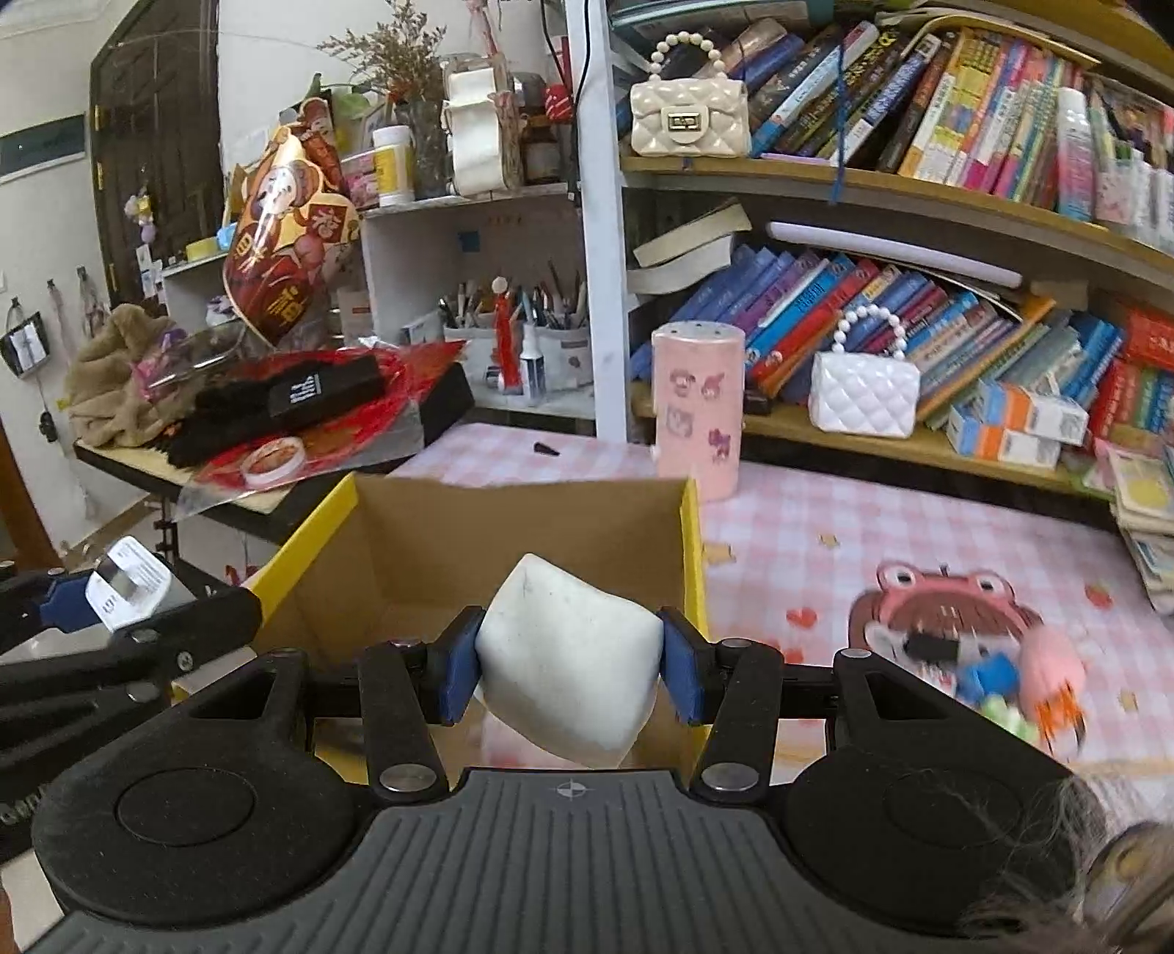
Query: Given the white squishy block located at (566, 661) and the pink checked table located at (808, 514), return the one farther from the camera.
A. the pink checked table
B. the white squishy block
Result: A. the pink checked table
